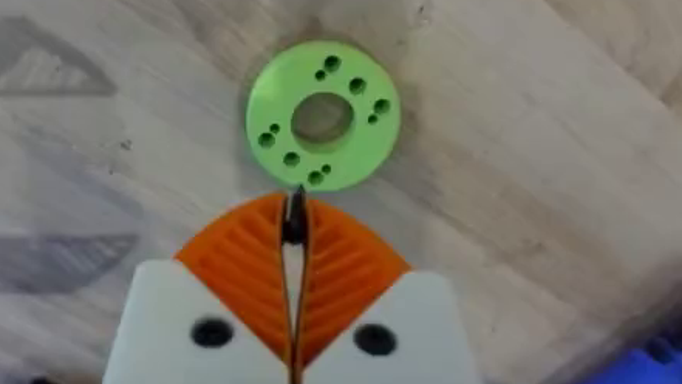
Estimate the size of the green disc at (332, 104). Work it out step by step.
Actual size ~ 8.8 cm
Endpoints: (267, 170), (376, 62)
Size in the image = sqrt((376 - 267)**2 + (170 - 62)**2) = 153 px
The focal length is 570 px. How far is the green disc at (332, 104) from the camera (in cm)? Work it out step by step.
Depth = focal length * actual size / size in the image = 570 * 8.8 / 153 = 32.8 cm
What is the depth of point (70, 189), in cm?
36.0
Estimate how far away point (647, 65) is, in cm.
32.8
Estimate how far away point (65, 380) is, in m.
0.424
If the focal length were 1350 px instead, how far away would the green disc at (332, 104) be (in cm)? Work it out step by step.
Depth = focal length * actual size / size in the image = 1350 * 8.8 / 153 = 77.6 cm
